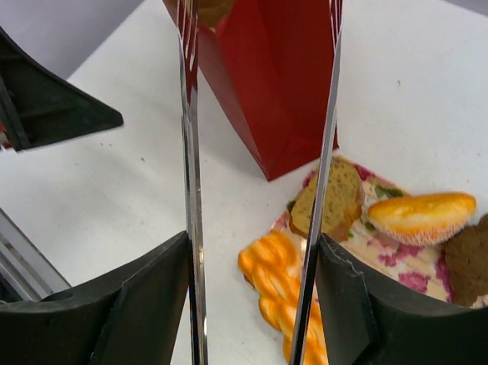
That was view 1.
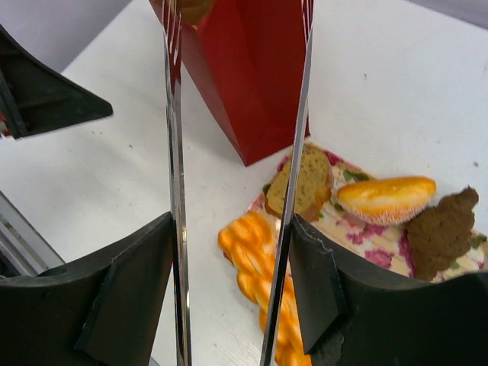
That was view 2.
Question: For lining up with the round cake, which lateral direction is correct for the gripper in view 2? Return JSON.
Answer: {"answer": "right"}

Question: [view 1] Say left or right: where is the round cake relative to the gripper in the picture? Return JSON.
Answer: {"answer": "right"}

